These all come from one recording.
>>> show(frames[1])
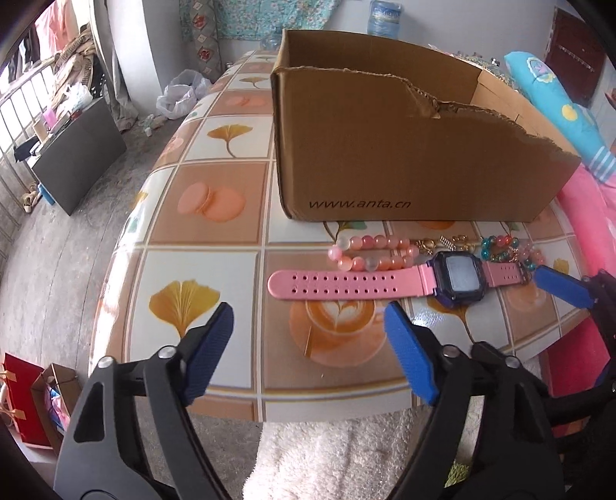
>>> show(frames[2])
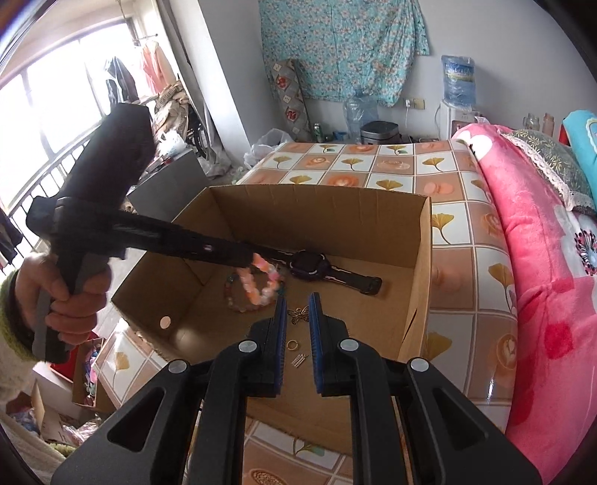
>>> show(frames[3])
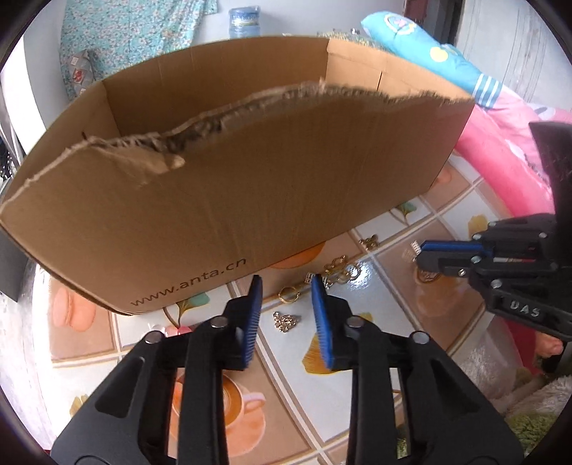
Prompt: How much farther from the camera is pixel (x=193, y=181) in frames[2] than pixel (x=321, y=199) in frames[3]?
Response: 1.288 meters

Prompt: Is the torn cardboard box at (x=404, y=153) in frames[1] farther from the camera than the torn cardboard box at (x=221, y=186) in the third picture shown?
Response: Yep

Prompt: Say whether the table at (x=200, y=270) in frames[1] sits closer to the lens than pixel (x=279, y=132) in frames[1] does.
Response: Nope

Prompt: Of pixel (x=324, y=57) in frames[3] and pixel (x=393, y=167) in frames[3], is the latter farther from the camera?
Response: Nope

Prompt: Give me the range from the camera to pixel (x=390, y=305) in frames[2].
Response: About 0.241 meters

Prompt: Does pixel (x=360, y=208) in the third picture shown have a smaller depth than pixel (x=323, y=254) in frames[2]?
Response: Yep

